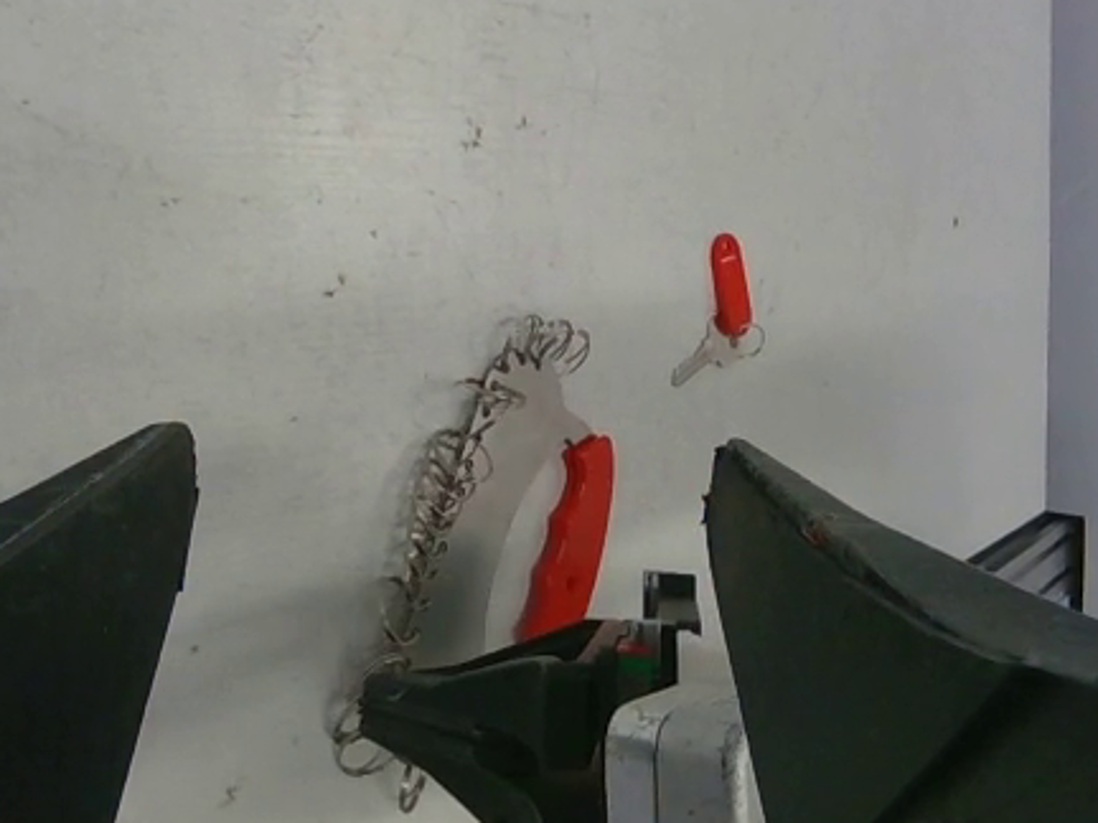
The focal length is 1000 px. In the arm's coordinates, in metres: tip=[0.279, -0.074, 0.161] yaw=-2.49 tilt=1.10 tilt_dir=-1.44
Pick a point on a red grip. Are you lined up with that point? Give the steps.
Red grip: at (730, 290)
Where the gripper would land, going straight down: (64, 400)
Gap right in the image ≈ 0.303 m
Gap up in the image ≈ 0.039 m
Image right, in the arm's axes = (cos(yaw), sin(yaw)) = (cos(-2.49), sin(-2.49)) = (-0.795, -0.606)
Image up, in the arm's axes = (-sin(yaw), cos(yaw)) = (0.606, -0.795)
Move = gap right × image right + gap up × image up = 0.303 × (-0.795, -0.606) + 0.039 × (0.606, -0.795) = (-0.217, -0.215) m
Goal = tip + move = (0.279, -0.074) + (-0.217, -0.215) = (0.062, -0.289) m
Distance to move = √((-0.217)² + (-0.215)²) = 0.305 m
Lined up (within 0.02 m)? 0.305 ≥ 0.02, so no
